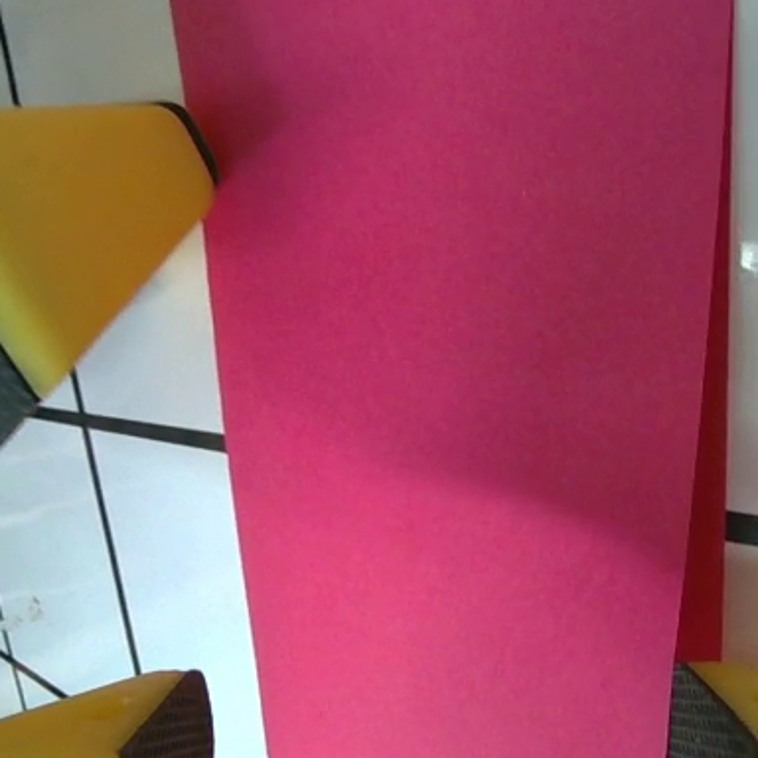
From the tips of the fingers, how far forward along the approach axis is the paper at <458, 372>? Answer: 3.5 centimetres
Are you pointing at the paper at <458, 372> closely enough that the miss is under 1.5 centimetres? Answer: No
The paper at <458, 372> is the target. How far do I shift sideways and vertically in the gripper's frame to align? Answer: 0.4 centimetres to the right, 2.8 centimetres up
